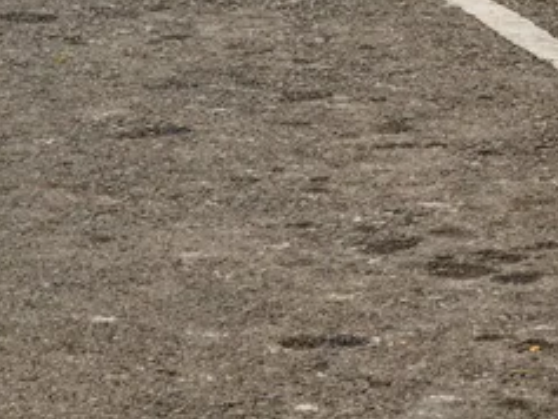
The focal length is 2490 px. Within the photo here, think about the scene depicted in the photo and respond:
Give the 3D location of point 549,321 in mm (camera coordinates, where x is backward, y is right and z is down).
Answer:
(-4018, 435, 180)

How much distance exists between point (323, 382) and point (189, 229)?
34.9 inches

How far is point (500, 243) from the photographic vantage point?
446 centimetres

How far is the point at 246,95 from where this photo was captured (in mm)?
5641

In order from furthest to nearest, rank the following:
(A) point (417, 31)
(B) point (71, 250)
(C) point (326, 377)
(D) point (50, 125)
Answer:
(A) point (417, 31) → (D) point (50, 125) → (B) point (71, 250) → (C) point (326, 377)

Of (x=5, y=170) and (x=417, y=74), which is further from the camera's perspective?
(x=417, y=74)

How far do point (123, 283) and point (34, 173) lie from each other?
79 centimetres

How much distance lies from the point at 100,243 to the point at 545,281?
0.80 m

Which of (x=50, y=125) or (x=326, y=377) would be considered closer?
(x=326, y=377)

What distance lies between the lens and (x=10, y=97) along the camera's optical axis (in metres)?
5.61

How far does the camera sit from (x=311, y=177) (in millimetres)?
4915

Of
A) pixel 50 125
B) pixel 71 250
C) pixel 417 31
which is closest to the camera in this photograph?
pixel 71 250

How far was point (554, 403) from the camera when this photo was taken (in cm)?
364

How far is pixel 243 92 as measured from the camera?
5664 mm

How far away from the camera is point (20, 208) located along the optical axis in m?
4.69

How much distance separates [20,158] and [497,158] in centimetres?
97

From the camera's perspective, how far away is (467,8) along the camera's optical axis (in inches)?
262

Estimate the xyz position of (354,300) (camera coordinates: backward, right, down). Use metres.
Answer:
(-4.12, 0.12, 0.15)

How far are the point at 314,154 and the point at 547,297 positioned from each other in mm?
1061

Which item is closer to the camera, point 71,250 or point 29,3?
point 71,250

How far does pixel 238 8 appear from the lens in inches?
262

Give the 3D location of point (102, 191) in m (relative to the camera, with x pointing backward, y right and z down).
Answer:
(-4.80, -0.34, -0.03)

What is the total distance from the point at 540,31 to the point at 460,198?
1731mm
